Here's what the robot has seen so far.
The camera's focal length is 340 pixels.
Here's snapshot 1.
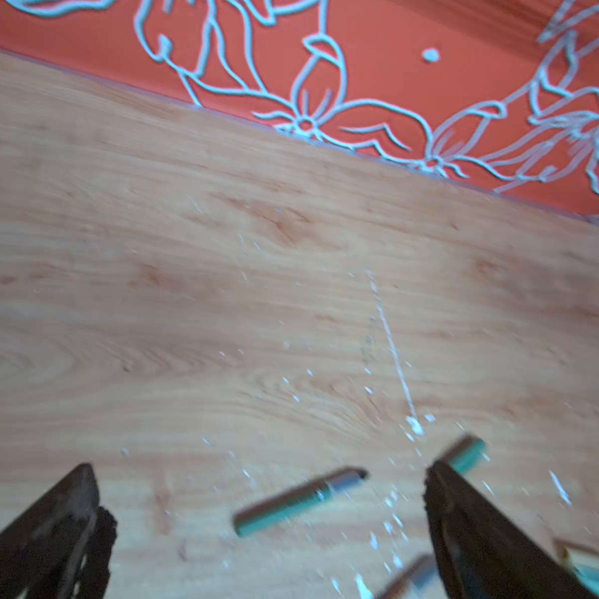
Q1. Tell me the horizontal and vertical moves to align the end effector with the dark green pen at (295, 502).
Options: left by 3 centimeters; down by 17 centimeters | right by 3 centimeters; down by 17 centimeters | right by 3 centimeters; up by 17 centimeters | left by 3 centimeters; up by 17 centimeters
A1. right by 3 centimeters; down by 17 centimeters

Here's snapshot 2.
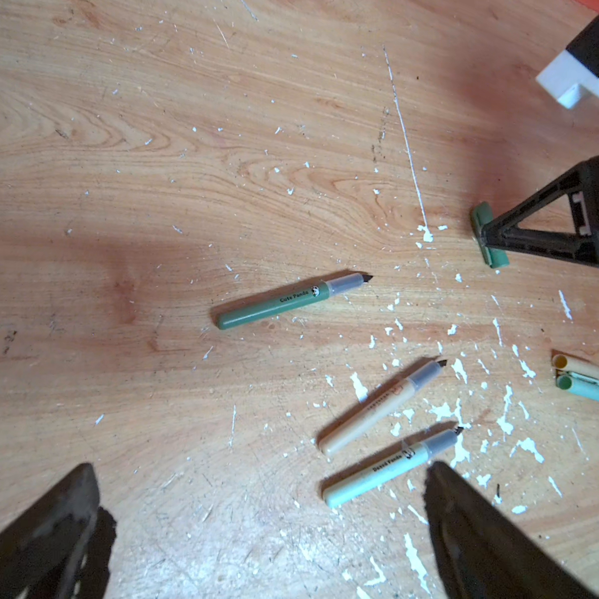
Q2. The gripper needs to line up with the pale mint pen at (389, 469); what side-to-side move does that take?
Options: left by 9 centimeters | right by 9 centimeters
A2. right by 9 centimeters

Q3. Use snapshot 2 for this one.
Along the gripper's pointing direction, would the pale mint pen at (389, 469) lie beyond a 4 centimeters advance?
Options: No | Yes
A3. Yes

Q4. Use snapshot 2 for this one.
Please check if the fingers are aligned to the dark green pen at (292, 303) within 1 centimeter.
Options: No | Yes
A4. No

